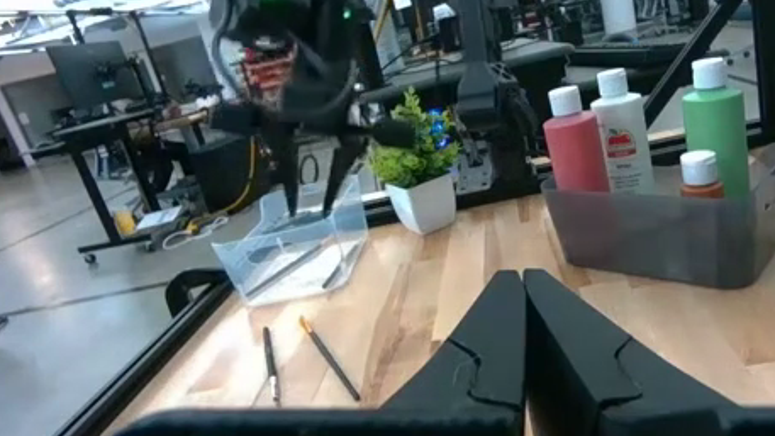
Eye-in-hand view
How far apart sideways are the gripper tips and the dark grey caddy at <669, 231>, and in what direction? Answer in a sentence. The horizontal offset in the image from the tool tip to the dark grey caddy at <669, 231> is 15.0 centimeters to the right.
How much reach is still needed along the approach axis to get level with the dark grey caddy at <669, 231>? Answer in a sentence. Along the tool axis, the dark grey caddy at <669, 231> sits beyond the tool tip by 31.5 centimeters.
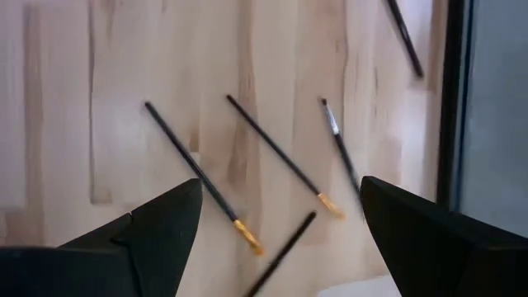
How much reach is still needed along the approach axis to get level with the loose paintbrushes at <280, 152>? Answer in a sentence. Along the tool axis, the loose paintbrushes at <280, 152> sit beyond the tool tip by 15.3 centimeters.
